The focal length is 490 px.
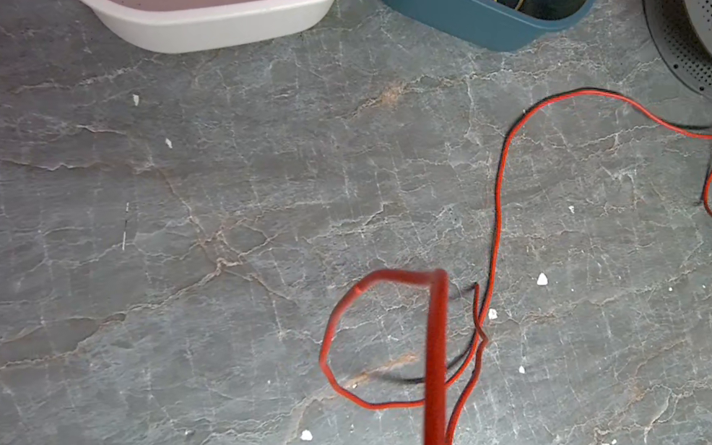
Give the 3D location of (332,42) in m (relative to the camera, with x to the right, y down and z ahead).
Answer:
(-0.014, -0.114, 0.335)

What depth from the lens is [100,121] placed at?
30.1 centimetres

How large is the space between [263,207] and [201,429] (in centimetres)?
12.3

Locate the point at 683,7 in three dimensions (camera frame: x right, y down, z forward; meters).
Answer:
(0.263, -0.161, 0.353)

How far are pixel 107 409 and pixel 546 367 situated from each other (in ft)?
0.910

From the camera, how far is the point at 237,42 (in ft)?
0.995

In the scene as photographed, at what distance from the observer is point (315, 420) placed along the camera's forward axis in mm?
307

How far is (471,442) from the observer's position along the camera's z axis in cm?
32.5

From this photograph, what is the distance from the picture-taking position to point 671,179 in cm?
38.8

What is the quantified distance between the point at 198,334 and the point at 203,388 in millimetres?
28

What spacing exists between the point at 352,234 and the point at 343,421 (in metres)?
0.109

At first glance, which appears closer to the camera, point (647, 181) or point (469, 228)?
point (469, 228)

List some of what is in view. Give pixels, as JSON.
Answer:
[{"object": "red cable", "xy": [496, 204]}]

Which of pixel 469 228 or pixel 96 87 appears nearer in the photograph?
pixel 96 87

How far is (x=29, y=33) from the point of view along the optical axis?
0.977 ft

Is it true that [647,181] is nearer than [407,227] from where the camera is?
No

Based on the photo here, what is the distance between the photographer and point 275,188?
1.039 feet

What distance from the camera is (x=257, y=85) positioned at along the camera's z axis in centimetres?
32.1
